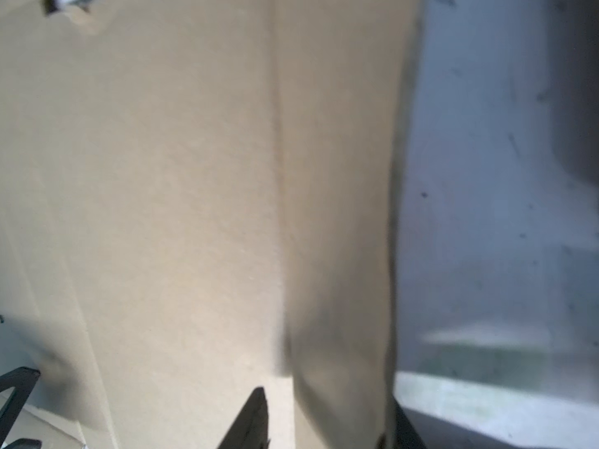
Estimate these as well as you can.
Operator: Estimate the true distance between the spot at pixel column 114, row 69 and the spot at pixel column 62, row 53.
Robot: 1.3 inches
Operator: Distance of the spot at pixel column 352, row 263 from the lens?
Robot: 3.7 inches
Operator: Which is at less depth: the spot at pixel column 434, row 7 or the spot at pixel column 62, row 53?
Robot: the spot at pixel column 434, row 7
Operator: What's the camera depth reading for the spot at pixel column 404, row 139?
Robot: 3.1 inches
Operator: How far is the spot at pixel column 434, row 7 to the spot at pixel column 112, row 67?
Robot: 4.6 inches
Operator: Could you estimate how far the spot at pixel column 112, row 67 is from the camera?
Robot: 4.6 inches
Operator: How far back from the lens is the spot at pixel column 286, row 76?
Robot: 3.4 inches
